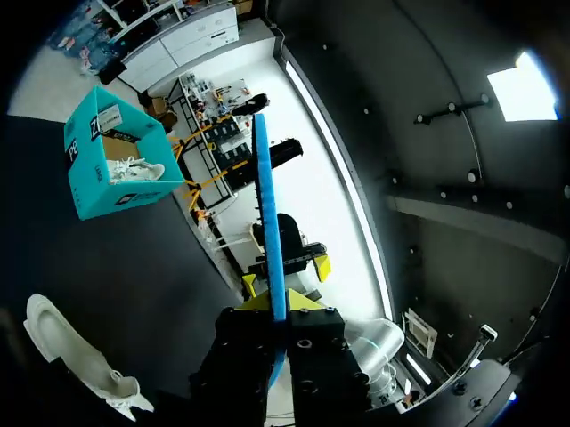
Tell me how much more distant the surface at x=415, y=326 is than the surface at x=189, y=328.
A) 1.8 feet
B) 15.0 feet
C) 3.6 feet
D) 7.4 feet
D)
